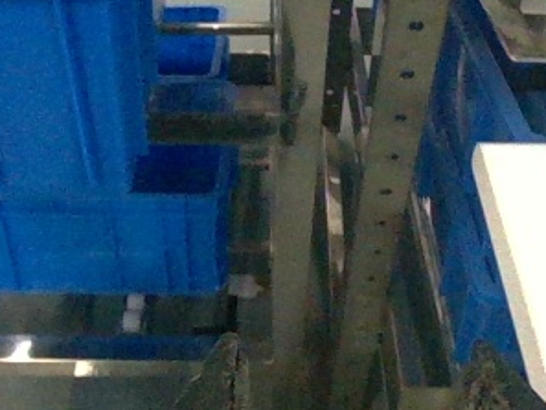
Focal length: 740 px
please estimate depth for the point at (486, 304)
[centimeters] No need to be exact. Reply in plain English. Depth: 70 centimetres.
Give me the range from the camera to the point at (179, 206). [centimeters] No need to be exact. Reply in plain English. I'd say 91 centimetres.
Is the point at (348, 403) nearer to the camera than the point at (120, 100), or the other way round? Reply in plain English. The point at (120, 100), I think.
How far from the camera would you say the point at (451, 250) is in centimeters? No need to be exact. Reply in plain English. Estimated at 83 centimetres.
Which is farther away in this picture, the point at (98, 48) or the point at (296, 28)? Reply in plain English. Looks like the point at (296, 28).
